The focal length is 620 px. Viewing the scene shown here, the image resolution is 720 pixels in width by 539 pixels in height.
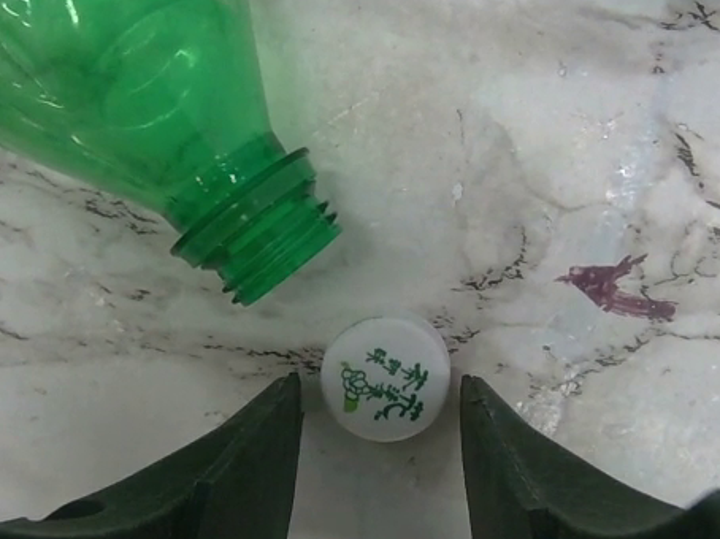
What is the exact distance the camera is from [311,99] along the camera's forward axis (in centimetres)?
14.6

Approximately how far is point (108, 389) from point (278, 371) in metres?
0.043

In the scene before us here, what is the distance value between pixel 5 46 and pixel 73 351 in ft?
0.271

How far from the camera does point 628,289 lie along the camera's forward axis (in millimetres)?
144

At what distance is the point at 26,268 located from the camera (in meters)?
0.156

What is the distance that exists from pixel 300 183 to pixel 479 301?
0.184 feet

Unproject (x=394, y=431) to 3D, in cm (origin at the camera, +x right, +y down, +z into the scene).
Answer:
(0.8, 3.8, 14.1)

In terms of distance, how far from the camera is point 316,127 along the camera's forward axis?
147mm

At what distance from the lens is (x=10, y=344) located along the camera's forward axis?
0.521 feet

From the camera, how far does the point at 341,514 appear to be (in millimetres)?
156

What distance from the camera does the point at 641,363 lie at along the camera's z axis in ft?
0.477

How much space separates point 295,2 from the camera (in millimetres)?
144

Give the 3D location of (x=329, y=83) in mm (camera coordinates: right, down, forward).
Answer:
(-7, -42, 145)

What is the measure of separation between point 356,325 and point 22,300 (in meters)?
0.083

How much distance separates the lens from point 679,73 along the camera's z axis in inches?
5.43

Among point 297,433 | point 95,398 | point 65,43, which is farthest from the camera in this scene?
point 95,398

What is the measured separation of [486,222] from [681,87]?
53 millimetres

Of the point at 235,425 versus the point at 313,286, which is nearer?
the point at 235,425

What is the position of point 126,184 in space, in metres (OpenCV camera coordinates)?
(-0.041, -0.015, 0.114)

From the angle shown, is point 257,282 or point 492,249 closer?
point 257,282

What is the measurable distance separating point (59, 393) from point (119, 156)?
0.080 metres

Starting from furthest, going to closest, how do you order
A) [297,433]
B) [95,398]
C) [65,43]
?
1. [95,398]
2. [297,433]
3. [65,43]
